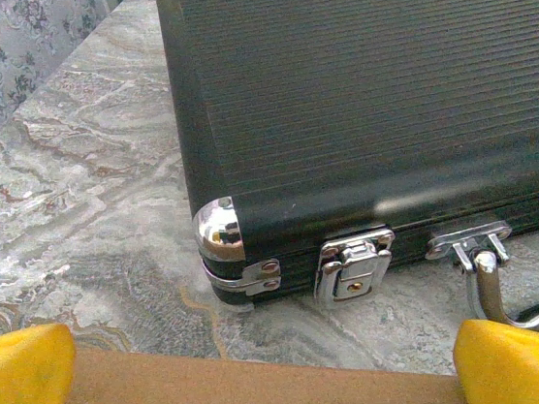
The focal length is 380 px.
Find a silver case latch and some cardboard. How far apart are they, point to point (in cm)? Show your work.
Silver case latch: pixel (353, 264), depth ≈ 12.8 cm
Cardboard: pixel (125, 391), depth ≈ 9.8 cm
Difference across the image ≈ 7.3 cm
Depth difference = 12.8 − 9.8 = 3.0 cm
Straight-line distance = √(difference across the image² + depth difference²) = √(7.3² + 3.0²) = 7.9 cm
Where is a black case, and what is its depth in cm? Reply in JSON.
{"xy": [351, 101], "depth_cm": 15.1}
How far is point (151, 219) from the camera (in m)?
0.203
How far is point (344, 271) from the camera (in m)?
0.132
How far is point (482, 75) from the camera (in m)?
0.156
